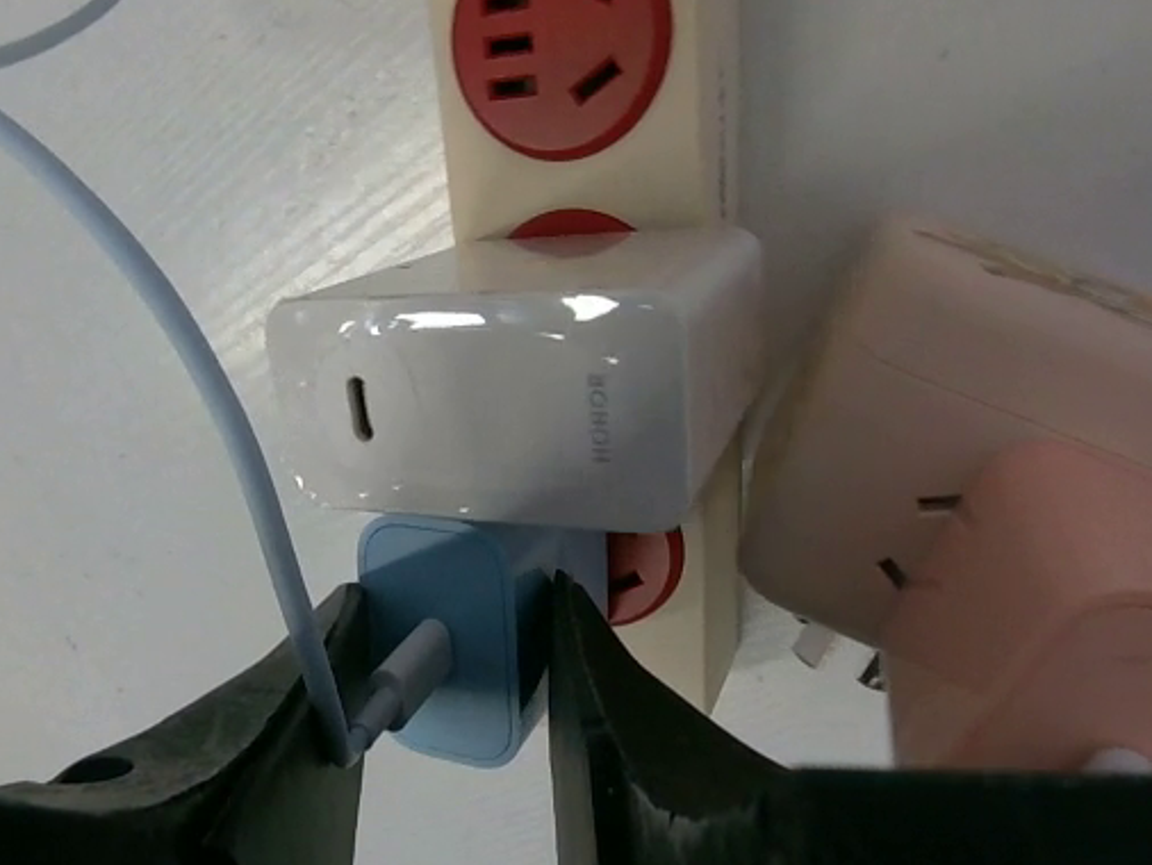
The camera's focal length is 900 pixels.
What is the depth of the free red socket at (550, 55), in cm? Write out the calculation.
Actual size ≈ 3.4 cm
Endpoints: (454, 55), (668, 55)
Size in pixels = 668 − 454 = 214 px
Distance from the camera = focal length × actual size ÷ size in pixels = 900 × 3.4 ÷ 214 = 14.3 cm
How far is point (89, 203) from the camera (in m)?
0.206
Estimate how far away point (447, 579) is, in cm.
11.8
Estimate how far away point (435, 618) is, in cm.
12.7
